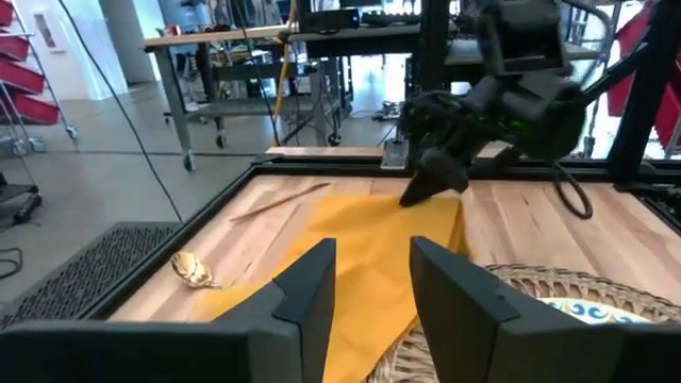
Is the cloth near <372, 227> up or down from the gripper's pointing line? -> down
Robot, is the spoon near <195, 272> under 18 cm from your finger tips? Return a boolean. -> false
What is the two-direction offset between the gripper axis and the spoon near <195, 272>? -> 20.6 cm left, 19.5 cm down
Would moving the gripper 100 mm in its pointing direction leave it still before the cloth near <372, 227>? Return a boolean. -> true
